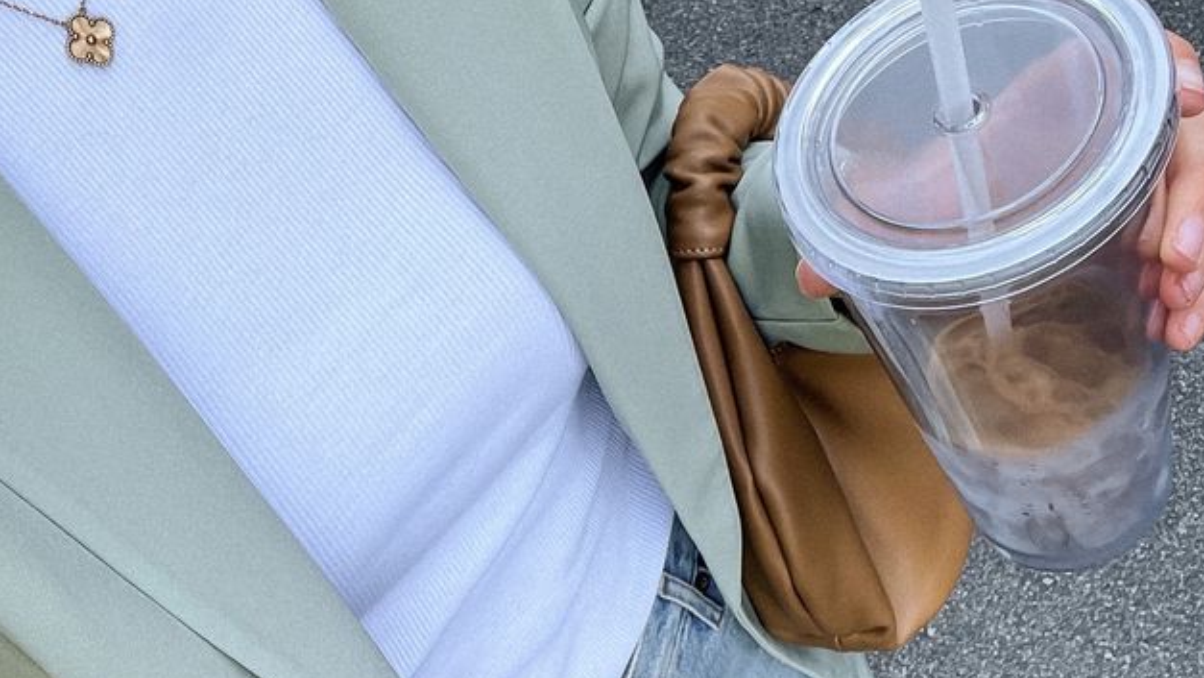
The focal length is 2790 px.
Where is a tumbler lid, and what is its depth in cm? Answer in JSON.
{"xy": [1022, 135], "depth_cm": 67.2}
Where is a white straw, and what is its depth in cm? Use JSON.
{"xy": [949, 64], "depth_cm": 64.4}
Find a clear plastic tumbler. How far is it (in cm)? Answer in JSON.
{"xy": [1012, 256], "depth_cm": 65.0}
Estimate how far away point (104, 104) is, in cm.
66.5
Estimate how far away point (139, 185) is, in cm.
66.8
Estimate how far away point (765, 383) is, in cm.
78.5
